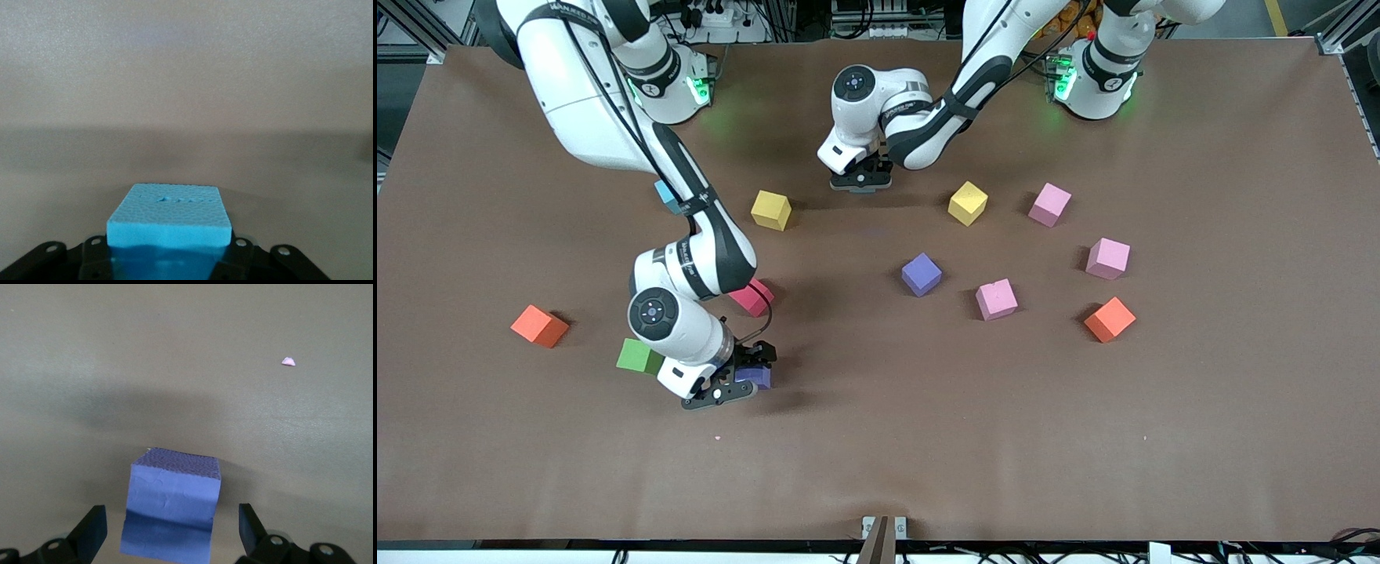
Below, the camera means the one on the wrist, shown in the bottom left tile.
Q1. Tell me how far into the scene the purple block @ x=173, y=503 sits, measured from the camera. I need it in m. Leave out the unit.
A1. 0.140

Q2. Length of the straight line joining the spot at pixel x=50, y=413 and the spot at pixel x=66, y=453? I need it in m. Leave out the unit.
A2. 0.039

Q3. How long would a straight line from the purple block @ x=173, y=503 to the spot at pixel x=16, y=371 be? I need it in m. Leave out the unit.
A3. 0.190

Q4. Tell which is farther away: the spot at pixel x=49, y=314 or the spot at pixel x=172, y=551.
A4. spot at pixel x=49, y=314

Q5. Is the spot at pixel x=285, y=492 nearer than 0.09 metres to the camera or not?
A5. no

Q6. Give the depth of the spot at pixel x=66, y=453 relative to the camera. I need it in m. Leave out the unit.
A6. 0.207

